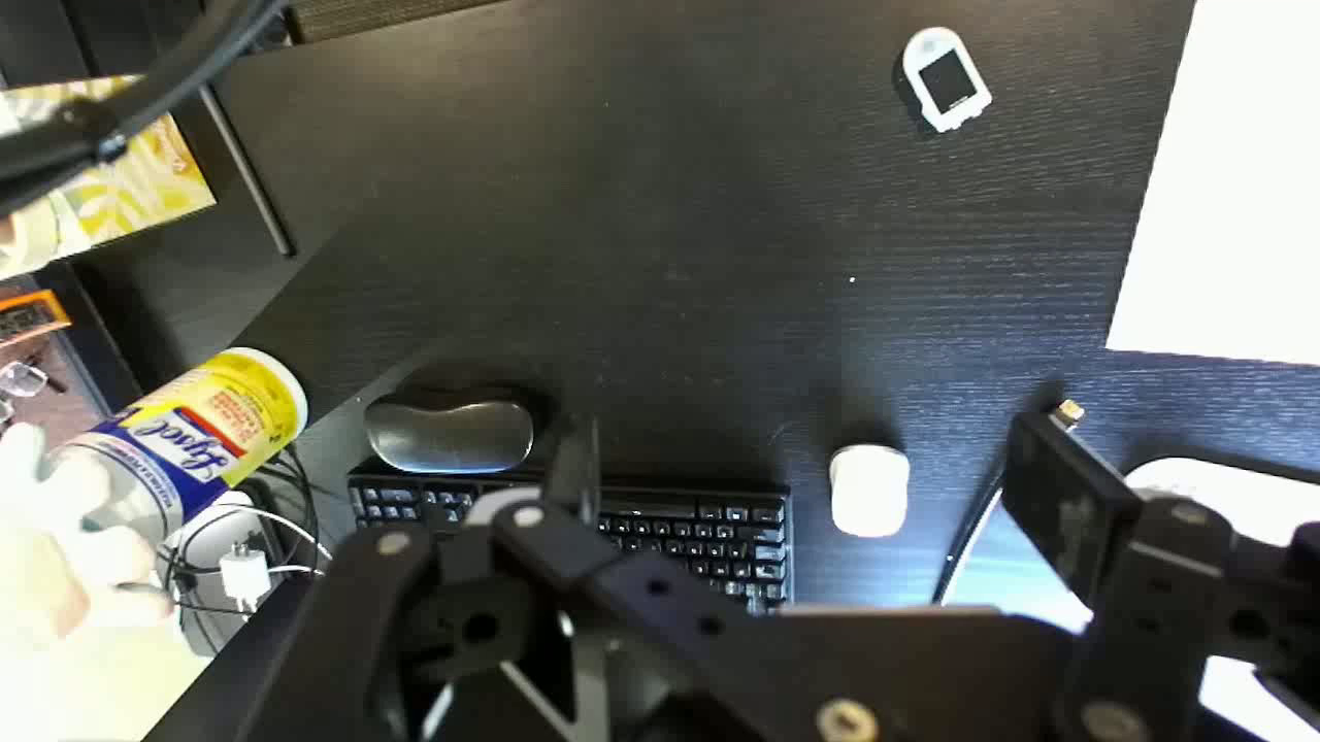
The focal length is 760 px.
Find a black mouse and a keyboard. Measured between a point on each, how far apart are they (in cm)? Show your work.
Black mouse: at (437, 431), depth ≈ 67.7 cm
Keyboard: at (717, 527), depth ≈ 67.2 cm
Difference across the image ≈ 26.4 cm
Depth difference = 67.7 − 67.2 = 0.5 cm
Distance = √(difference across the image² + depth difference²) = √(26.4² + 0.5²) = 26.4 cm
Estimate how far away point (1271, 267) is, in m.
0.52
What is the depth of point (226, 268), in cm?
69.7
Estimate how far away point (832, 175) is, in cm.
54.7
